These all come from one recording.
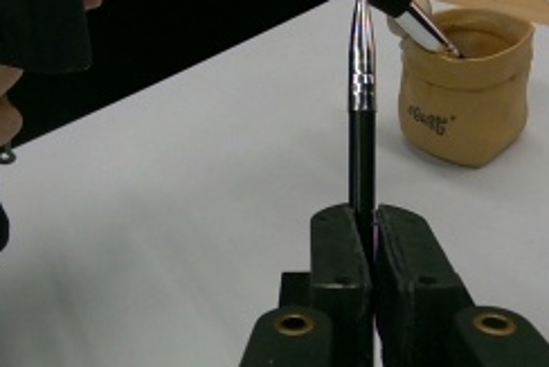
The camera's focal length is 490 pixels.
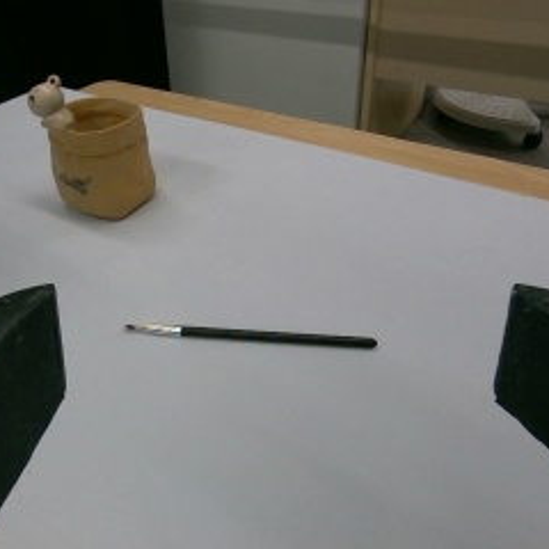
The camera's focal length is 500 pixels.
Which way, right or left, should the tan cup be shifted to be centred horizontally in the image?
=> right
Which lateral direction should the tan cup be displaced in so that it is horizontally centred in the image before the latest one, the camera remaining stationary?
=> left
